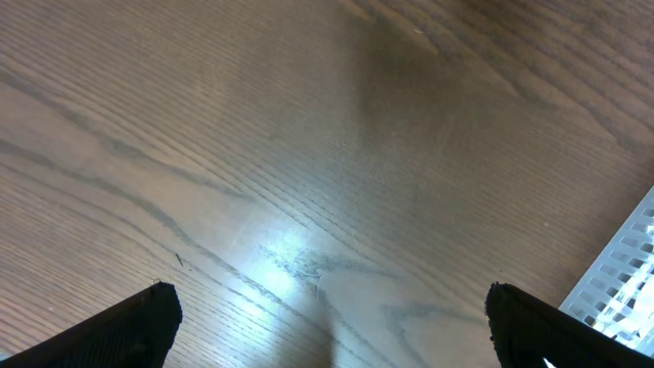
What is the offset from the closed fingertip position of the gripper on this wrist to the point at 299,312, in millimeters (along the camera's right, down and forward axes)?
(-26, 85, 212)

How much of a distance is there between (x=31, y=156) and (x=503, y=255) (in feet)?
1.45

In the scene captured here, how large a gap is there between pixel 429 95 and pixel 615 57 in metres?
0.15

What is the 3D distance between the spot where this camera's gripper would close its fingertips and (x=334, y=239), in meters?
0.20

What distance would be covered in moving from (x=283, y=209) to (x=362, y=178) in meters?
0.07

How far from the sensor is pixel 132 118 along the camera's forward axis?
29.9cm

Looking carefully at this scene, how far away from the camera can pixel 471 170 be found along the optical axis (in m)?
0.28

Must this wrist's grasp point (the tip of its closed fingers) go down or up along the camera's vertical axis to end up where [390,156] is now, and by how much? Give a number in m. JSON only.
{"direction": "up", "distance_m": 0.057}

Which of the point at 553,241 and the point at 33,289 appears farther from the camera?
the point at 33,289

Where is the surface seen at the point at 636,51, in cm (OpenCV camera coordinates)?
(24.2, -10.5, 25.9)

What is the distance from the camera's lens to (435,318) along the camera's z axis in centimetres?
29.7

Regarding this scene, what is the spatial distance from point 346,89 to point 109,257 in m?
0.27

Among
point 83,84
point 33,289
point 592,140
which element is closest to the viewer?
point 592,140

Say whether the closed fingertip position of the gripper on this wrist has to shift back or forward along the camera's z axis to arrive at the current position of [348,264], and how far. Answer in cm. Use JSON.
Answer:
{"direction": "forward", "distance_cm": 20.3}

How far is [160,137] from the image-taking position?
29.9 centimetres

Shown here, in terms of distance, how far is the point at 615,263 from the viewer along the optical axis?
0.26 metres

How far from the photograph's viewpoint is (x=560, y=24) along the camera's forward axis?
262 millimetres

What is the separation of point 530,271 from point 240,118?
286mm

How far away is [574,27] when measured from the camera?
0.26 meters

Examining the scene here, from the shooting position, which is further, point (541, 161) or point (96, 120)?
point (96, 120)

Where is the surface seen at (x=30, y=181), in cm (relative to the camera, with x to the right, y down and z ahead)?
(-28.6, -0.3, 31.4)

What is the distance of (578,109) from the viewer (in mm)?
268

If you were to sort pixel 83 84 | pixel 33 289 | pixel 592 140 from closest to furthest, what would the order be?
pixel 592 140
pixel 83 84
pixel 33 289

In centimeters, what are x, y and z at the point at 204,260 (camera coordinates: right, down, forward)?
(-11.6, 7.1, 30.9)

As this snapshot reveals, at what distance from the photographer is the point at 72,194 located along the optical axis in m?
0.31

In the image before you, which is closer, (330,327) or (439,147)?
(439,147)
